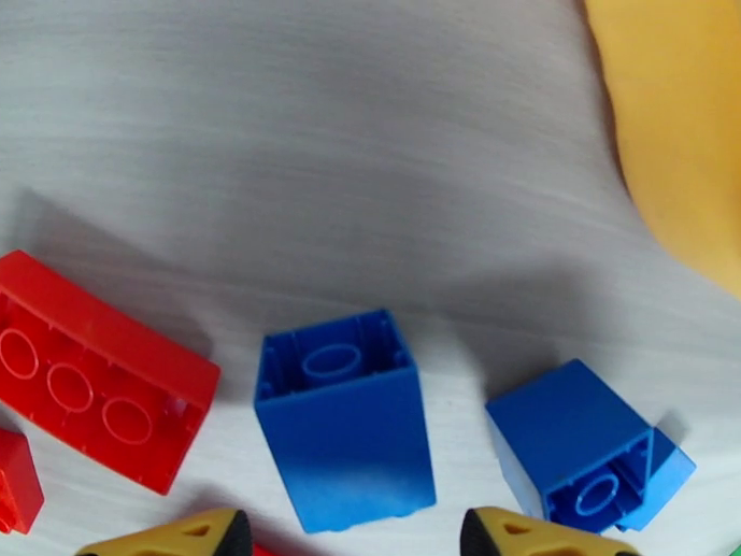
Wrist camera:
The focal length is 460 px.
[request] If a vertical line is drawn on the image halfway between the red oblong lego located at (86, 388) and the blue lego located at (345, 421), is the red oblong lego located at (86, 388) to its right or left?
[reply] Left.
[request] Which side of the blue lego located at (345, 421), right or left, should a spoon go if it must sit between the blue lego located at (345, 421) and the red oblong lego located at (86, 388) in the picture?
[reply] Left.
